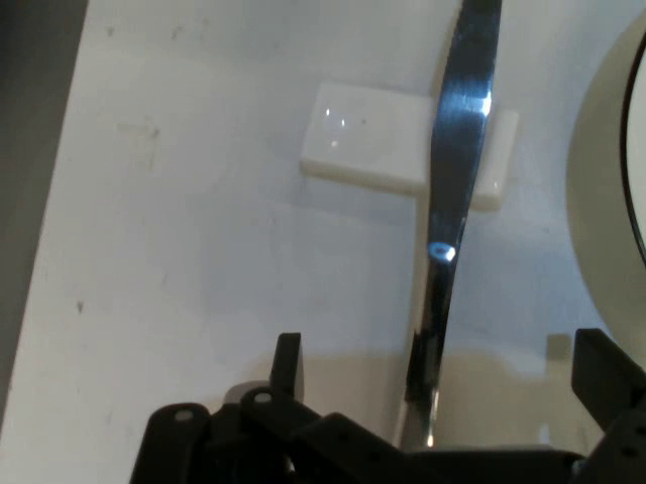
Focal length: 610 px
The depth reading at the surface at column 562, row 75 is twenty-two centimetres.
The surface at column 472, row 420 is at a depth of twenty-one centimetres.
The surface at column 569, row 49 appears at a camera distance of twenty-two centimetres.
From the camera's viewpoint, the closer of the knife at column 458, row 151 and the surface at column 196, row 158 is the knife at column 458, row 151.
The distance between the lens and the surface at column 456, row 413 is twenty-one centimetres.
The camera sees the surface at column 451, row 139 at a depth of twenty-one centimetres.
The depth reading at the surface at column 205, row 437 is twelve centimetres.
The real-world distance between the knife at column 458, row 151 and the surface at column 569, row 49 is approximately six centimetres.
